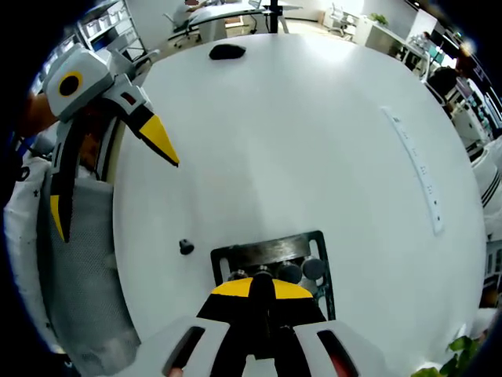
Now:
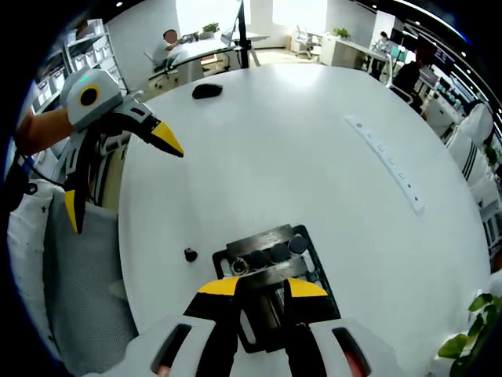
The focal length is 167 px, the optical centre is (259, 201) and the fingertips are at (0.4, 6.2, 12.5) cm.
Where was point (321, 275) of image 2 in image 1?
[328, 291]
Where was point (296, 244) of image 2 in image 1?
[311, 269]
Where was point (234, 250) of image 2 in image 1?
[239, 257]
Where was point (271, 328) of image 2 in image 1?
[267, 338]
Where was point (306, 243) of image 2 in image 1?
[322, 266]
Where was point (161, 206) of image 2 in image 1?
[159, 188]
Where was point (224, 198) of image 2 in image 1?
[232, 186]
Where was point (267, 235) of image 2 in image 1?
[279, 245]
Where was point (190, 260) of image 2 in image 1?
[185, 253]
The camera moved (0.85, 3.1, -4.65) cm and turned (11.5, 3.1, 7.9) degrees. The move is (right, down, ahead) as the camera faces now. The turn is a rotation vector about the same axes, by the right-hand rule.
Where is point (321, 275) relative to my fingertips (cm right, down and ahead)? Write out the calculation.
Same point in image 1: (328, 291)
Lens distortion: too large to triangulate
Depth by eye ≈ 19.9 cm
Right of the camera ≈ 8.3 cm
Down from the camera ≈ 9.9 cm
Offset = (right, down, depth) - fingertips = (8.3, 9.9, 19.9) - (0.4, 6.2, 12.5) = (7.9, 3.7, 7.4) cm
Between the fingers? no
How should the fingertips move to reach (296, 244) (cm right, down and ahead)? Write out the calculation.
Same point in image 1: (311, 269)
Lens distortion: small
Without the rotation = (311, 269) rotated by (-11.5, -3.1, -7.9) degrees = (318, 302)
Shift in y = 302 - 244 = 58 px
Pixels from centre = 302 - 201 = 101 px
Depth = (focal length · move down - pixels from centre · move ahead) / shift = (167 · 3.1 - 101 · (-4.65)) / 58 = (517.7 - (-469.65)) / 58 = 987.35 / 58 = 17.0 cm
Right of the camera ≈ 3.9 cm
Down from the camera ≈ 4.6 cm
Offset = (right, down, depth) - fingertips = (3.9, 4.6, 17.0) - (0.4, 6.2, 12.5) = (3.5, -1.6, 4.5) cm
Between the fingers? no
